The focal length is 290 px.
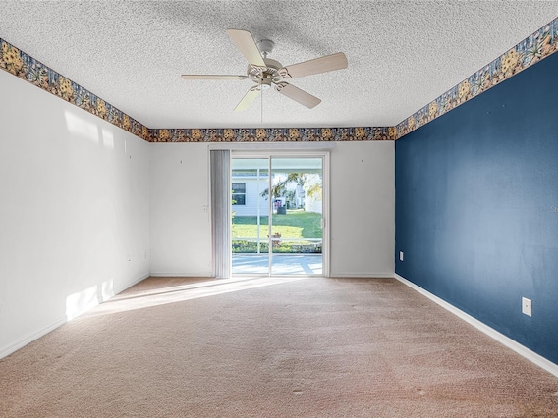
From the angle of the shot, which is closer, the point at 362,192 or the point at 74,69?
the point at 74,69

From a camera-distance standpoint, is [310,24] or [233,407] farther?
[310,24]

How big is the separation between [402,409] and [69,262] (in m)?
3.15

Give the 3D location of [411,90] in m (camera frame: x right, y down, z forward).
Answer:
(1.45, -1.30, 3.27)

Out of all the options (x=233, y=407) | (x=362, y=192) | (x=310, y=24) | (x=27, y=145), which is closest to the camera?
(x=233, y=407)

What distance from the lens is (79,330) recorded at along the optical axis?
272 cm

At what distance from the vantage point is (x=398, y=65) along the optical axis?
2.64 m

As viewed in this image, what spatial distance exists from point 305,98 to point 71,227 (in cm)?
266

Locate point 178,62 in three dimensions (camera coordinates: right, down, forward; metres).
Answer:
(-0.87, -1.27, 2.53)

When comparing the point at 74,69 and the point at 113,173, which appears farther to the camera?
the point at 113,173

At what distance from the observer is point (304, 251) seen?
18.2 feet

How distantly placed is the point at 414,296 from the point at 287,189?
2470mm

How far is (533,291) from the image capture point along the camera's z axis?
2248 mm

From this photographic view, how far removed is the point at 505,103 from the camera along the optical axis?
2.53 metres

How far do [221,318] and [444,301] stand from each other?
250 centimetres

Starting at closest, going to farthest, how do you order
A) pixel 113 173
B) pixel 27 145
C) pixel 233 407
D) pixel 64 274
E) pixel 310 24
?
1. pixel 233 407
2. pixel 310 24
3. pixel 27 145
4. pixel 64 274
5. pixel 113 173

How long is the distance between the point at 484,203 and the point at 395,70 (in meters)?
1.48

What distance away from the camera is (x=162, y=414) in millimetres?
1625

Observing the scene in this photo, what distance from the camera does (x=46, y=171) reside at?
263cm

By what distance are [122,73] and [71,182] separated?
4.04ft

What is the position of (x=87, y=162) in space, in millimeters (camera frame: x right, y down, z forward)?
(-2141, -523, 3241)

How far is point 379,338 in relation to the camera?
2.59 m

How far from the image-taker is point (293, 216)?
16.8ft
